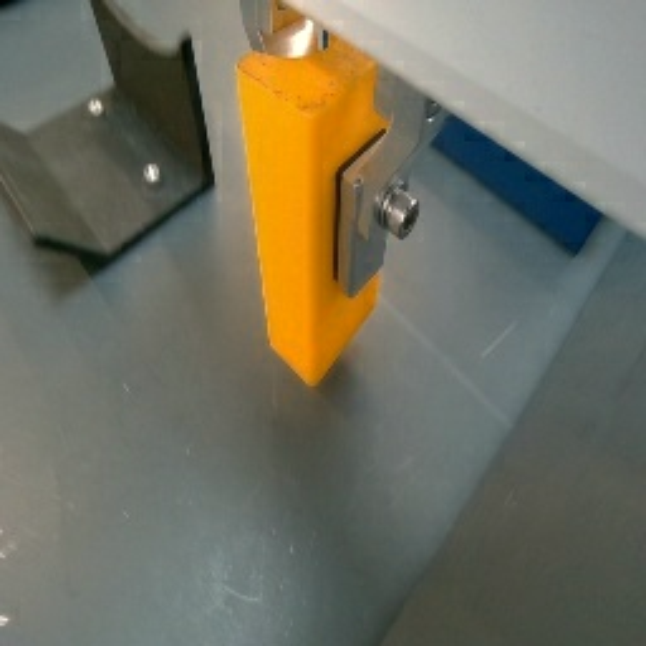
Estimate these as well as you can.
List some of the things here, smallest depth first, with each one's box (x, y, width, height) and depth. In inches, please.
1. blue block: [434, 116, 169, 136]; 9.6 in
2. black metal bracket: [0, 0, 214, 260]; 10.1 in

